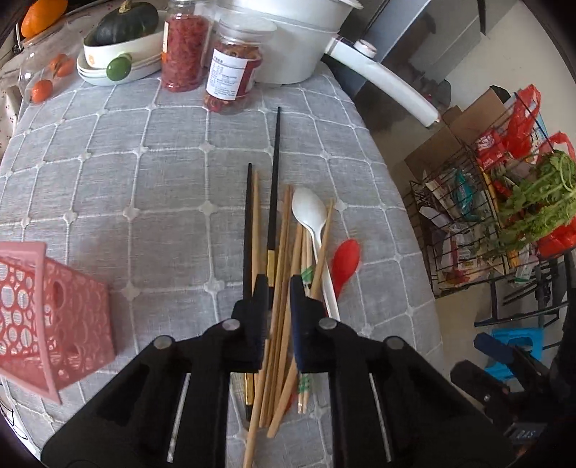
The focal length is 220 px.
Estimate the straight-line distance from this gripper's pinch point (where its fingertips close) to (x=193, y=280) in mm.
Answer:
79

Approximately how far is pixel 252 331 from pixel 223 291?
0.11 m

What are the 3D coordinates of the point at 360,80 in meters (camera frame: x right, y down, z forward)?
(0.179, -0.318, 0.380)

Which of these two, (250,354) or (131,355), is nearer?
(250,354)

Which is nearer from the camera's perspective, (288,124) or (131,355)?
(131,355)

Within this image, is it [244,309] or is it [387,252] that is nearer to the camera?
[244,309]

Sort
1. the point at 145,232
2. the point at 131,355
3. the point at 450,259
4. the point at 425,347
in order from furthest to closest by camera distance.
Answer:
the point at 450,259
the point at 425,347
the point at 145,232
the point at 131,355

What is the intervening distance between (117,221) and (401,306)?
0.31 meters

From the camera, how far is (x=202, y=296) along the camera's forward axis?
16.6 cm

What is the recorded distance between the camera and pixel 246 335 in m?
0.07

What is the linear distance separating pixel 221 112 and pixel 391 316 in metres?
0.31

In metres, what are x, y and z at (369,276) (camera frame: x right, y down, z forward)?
(0.101, 0.055, 0.224)

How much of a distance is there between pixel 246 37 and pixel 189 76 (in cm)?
10.5

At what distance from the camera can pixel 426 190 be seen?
0.45 metres

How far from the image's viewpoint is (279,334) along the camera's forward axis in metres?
0.17

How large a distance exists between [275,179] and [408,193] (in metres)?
0.44

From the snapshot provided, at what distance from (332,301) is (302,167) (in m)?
0.15

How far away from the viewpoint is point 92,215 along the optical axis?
0.15 metres

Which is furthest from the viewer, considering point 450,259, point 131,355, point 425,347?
point 450,259

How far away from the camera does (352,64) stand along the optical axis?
0.25m

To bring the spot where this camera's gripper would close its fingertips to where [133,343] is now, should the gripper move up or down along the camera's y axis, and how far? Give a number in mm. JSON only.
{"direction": "down", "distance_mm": 59}

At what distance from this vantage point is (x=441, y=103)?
1574mm

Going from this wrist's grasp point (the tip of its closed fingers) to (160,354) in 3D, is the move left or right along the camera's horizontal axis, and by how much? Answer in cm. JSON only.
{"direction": "left", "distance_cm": 3.7}

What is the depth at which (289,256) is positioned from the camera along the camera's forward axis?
0.656ft

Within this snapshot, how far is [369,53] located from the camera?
0.23m

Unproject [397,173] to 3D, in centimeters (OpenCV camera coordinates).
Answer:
(51.7, -23.0, 83.8)

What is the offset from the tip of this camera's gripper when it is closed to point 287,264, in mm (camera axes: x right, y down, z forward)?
(9, -1, 66)
